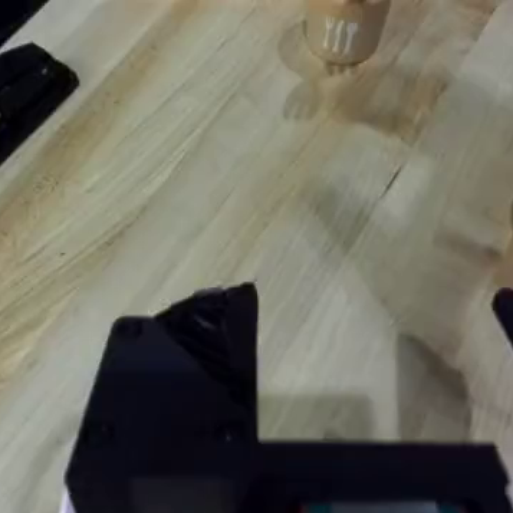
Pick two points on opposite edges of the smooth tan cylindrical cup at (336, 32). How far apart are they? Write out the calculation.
True span ≈ 5.6 cm
Opposite edges: (306, 32), (381, 32)
Span in pixels = 381 - 306 = 75 px
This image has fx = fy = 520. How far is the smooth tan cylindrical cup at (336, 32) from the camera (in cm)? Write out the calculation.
Distance = focal length · true span / span in pixels = 520 · 5.6 / 75 = 38.8 cm
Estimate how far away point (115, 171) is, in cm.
37.5
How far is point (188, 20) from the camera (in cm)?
42.6
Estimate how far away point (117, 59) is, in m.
0.41
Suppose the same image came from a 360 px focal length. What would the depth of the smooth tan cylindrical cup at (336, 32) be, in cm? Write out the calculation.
Distance = focal length · true span / span in pixels = 360 · 5.6 / 75 = 26.9 cm
